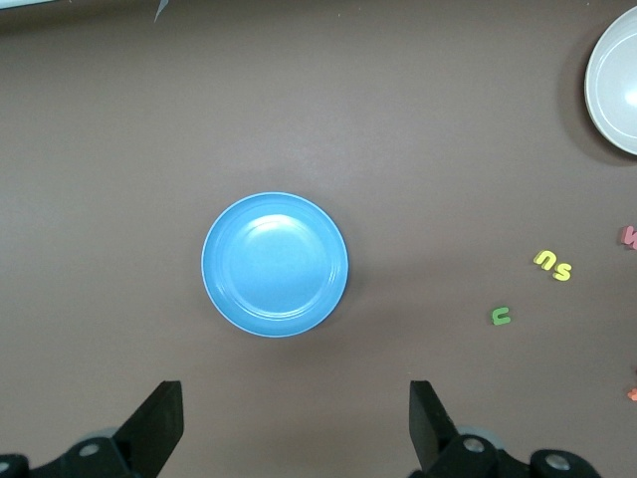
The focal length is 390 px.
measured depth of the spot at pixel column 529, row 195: 53 cm
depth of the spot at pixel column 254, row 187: 54 cm
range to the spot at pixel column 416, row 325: 55 cm
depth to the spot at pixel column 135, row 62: 52 cm
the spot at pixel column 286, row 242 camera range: 53 cm
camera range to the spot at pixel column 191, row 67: 52 cm
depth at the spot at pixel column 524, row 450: 56 cm
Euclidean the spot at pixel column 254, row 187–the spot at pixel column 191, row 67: 18 cm
